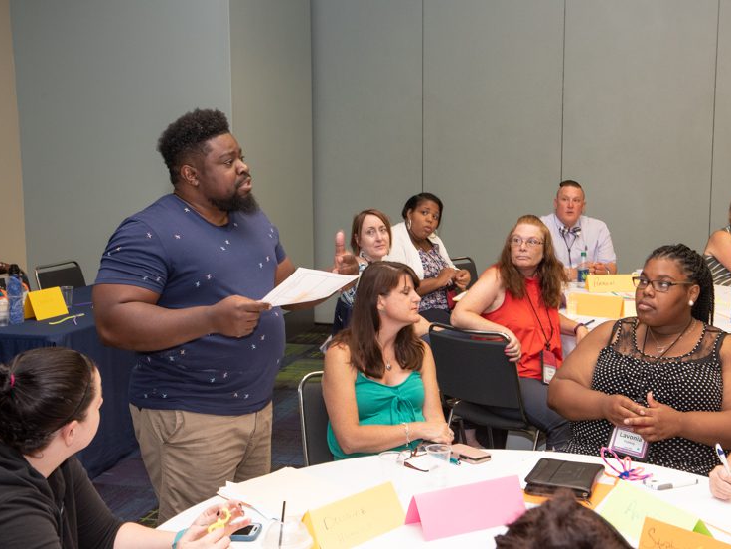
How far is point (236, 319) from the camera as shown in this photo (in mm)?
2065

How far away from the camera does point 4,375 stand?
1.53m

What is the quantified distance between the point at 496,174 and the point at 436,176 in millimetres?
577

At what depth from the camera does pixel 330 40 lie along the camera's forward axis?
24.5ft

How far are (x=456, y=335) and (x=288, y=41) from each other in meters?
4.32

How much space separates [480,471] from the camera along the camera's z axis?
2.12 meters

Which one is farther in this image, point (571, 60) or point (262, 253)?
point (571, 60)

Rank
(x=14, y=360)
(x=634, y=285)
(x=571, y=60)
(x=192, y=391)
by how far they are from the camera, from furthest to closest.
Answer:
1. (x=571, y=60)
2. (x=634, y=285)
3. (x=192, y=391)
4. (x=14, y=360)

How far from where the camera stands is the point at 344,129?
7538 millimetres

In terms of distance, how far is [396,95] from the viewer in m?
7.39

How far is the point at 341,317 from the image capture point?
14.4ft

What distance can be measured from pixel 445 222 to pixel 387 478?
549cm

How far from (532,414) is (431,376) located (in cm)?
96

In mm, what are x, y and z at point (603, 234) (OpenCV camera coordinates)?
(1867, -316, 5916)

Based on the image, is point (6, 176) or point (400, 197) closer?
point (6, 176)

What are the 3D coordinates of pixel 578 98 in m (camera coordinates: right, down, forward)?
(1.97, -1.62, 6.98)

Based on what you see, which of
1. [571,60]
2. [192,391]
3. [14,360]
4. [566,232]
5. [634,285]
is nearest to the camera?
[14,360]

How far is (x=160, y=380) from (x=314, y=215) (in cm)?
547

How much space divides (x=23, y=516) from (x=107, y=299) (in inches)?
31.9

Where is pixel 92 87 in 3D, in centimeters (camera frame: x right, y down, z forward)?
(-219, -150, 611)

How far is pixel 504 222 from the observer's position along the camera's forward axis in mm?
7270

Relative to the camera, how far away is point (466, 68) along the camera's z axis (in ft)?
23.6

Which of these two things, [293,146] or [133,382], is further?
[293,146]
